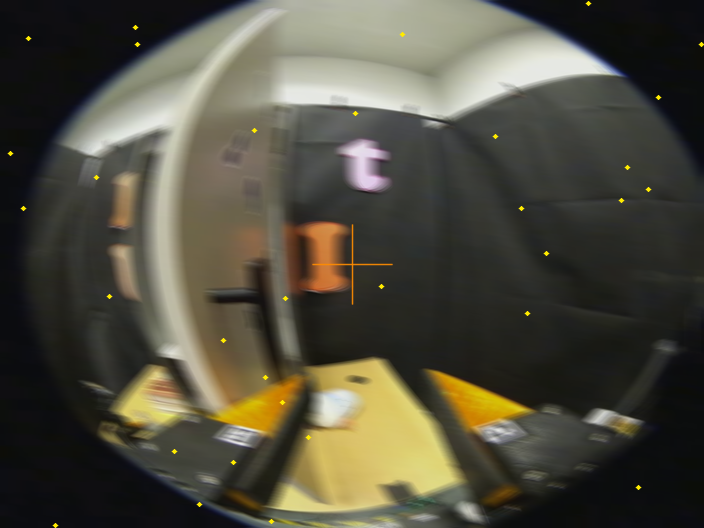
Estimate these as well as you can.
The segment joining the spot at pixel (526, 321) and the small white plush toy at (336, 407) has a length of 28.3 cm.
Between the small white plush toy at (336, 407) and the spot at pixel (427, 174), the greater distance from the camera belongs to the spot at pixel (427, 174).
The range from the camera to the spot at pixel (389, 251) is 38.7 cm.
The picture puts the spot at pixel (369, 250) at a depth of 38.1 cm.
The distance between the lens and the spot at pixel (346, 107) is 33.6 cm.
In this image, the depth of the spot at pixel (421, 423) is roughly 20.0 cm.
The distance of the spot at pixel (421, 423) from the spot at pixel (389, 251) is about 29.6 cm.
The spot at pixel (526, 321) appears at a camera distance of 25.3 cm.
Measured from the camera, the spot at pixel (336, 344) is 39.0 cm away.
